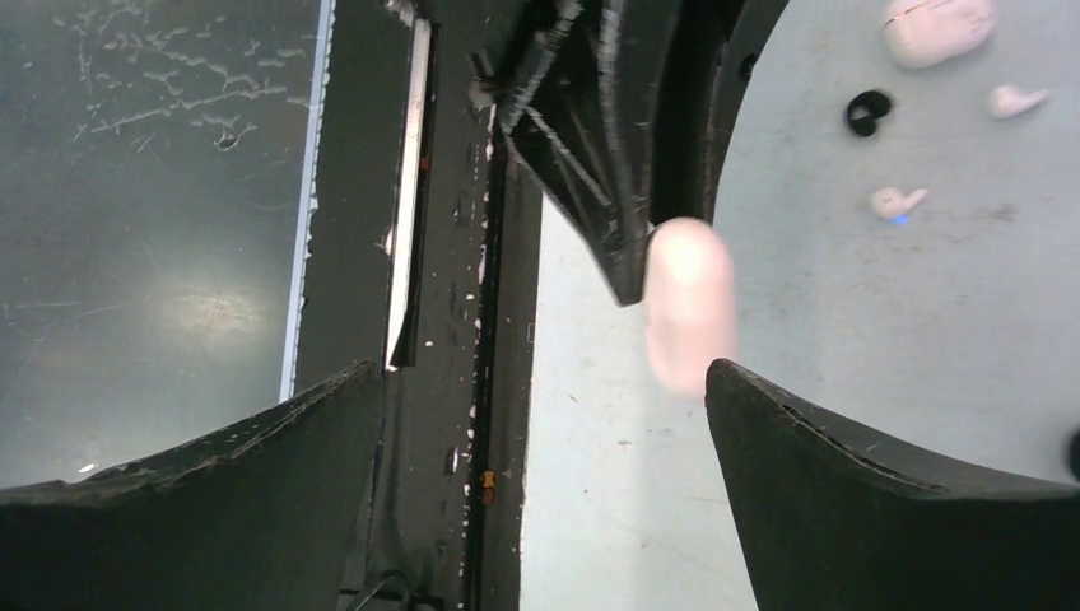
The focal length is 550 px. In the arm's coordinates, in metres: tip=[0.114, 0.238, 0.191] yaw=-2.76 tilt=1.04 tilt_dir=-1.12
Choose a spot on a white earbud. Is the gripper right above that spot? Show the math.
White earbud: pixel (1010, 101)
Where the gripper would land: (581, 380)
Offset right in the image ~ 0.245 m
Offset up in the image ~ 0.155 m
Image right, in the arm's axes = (cos(yaw), sin(yaw)) = (cos(-2.76), sin(-2.76)) = (-0.928, -0.372)
Image up, in the arm's axes = (-sin(yaw), cos(yaw)) = (0.372, -0.928)
Move = offset right * image right + offset up * image up = 0.245 * (-0.928, -0.372) + 0.155 * (0.372, -0.928) = (-0.170, -0.235) m
Target = tip + move = (0.114, 0.238) + (-0.170, -0.235) = (-0.056, 0.003) m
Length of the move = sqrt((-0.170)**2 + (-0.235)**2) = 0.290 m
Lined up (within 0.02 m)? 0.290 >= 0.02, so no
